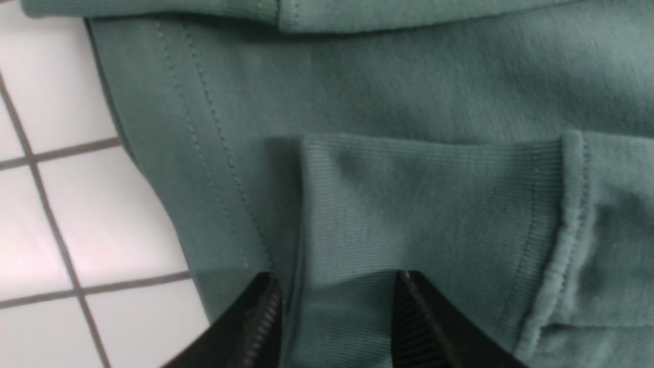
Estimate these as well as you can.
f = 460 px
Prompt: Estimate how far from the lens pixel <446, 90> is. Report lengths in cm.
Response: approx. 10.7cm

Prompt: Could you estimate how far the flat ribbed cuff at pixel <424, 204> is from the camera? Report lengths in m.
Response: approx. 0.110m

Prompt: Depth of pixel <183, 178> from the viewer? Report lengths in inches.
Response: approx. 4.7in

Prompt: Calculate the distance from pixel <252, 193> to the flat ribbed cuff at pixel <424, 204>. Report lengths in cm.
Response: approx. 4.3cm

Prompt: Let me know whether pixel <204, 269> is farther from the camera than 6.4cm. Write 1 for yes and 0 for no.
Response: 1

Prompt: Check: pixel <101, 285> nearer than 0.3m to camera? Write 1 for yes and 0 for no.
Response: 1

